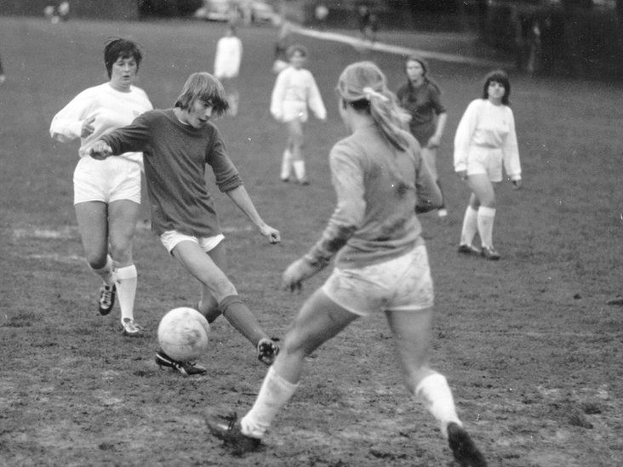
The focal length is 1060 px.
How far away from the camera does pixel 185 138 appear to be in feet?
23.5

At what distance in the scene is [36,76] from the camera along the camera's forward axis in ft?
111

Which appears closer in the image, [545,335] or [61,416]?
[61,416]

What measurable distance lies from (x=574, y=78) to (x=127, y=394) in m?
32.1

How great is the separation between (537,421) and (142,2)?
60840 mm

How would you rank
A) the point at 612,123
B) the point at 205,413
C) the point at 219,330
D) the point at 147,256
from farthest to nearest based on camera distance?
the point at 612,123, the point at 147,256, the point at 219,330, the point at 205,413

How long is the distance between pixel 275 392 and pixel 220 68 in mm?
22395

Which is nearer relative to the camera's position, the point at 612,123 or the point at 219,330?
the point at 219,330

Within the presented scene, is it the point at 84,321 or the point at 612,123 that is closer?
the point at 84,321

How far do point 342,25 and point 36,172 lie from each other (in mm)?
46875

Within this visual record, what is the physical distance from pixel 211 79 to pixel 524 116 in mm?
21114

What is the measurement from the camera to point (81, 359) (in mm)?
7819

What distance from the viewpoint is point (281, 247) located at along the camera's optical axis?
12.8 meters

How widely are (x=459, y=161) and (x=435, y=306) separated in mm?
2797

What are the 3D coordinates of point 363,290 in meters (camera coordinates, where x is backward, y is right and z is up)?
(-5.41, 0.27, -0.29)

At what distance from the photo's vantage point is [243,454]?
585cm

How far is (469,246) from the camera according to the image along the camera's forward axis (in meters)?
12.8

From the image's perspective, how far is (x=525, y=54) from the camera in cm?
3965

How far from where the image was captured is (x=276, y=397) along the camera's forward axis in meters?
5.64

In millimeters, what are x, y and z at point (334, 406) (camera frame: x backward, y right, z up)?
(-6863, 152, -1123)

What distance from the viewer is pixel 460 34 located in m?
54.8

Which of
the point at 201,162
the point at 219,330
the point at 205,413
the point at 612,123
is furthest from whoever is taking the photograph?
the point at 612,123

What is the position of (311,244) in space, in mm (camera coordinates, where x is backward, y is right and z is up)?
(-13119, 5, -137)
